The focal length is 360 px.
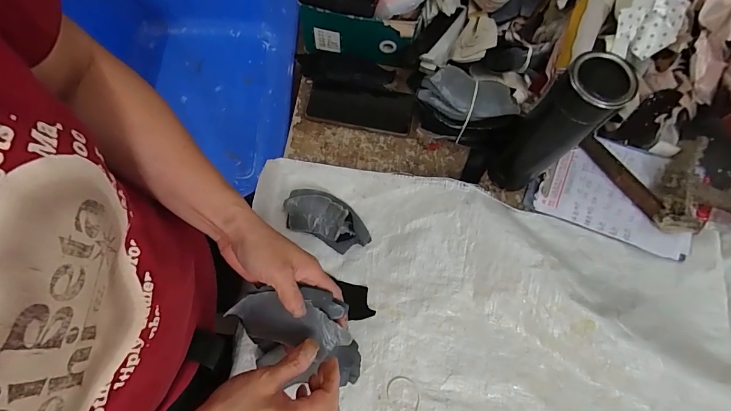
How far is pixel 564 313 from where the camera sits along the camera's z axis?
46.2 cm

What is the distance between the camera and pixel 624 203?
0.524 meters

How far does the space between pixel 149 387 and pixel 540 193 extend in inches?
20.41

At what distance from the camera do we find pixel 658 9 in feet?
1.575

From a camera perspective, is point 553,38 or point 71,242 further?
point 553,38

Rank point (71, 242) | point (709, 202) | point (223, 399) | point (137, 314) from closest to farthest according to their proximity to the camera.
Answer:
point (71, 242) < point (137, 314) < point (223, 399) < point (709, 202)

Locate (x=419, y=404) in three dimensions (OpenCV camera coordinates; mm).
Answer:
(67, 247, 448)

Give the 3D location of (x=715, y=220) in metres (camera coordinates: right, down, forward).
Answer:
(0.516, 0.022, 0.533)

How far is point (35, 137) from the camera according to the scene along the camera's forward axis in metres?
0.162

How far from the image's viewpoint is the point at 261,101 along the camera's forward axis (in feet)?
2.816

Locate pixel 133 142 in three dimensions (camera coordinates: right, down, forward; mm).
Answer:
(-187, -51, 292)

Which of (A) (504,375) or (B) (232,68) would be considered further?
(B) (232,68)

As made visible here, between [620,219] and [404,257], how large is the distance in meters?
0.318

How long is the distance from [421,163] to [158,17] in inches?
30.36

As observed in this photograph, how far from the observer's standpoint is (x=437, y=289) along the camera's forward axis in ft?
1.610

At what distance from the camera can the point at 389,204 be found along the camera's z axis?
519mm

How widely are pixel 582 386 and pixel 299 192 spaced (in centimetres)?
44.7

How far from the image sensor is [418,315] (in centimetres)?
47.5

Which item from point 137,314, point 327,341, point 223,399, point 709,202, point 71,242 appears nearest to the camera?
point 71,242

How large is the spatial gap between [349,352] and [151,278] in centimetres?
25.2

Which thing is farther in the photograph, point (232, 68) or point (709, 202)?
point (232, 68)

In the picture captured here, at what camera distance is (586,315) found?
1.487 ft

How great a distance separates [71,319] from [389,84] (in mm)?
507
